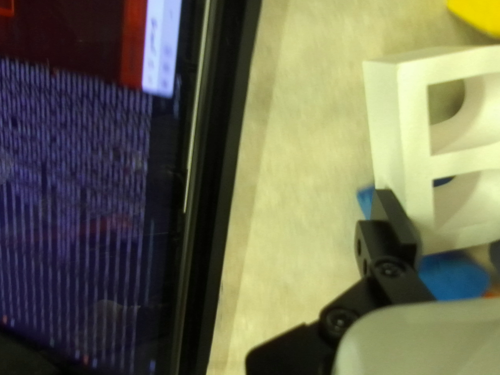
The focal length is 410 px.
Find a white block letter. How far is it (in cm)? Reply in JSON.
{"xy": [466, 212], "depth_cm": 14.3}
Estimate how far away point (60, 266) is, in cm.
22.5
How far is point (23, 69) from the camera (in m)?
0.197
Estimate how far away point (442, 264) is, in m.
0.200
